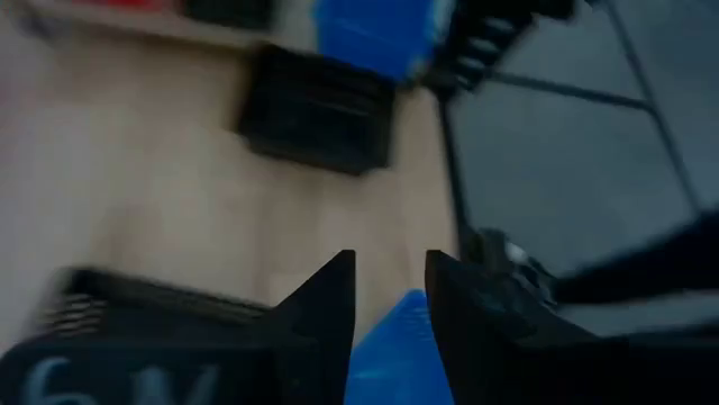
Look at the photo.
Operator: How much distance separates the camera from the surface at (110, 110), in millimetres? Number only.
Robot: 352
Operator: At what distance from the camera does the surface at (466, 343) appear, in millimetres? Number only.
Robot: 77
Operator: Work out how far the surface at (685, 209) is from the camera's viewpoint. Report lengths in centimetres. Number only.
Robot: 179.8
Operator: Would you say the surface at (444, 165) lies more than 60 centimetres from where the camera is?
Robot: no
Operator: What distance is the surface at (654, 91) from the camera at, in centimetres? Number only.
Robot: 212.6
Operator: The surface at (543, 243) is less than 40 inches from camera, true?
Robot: no
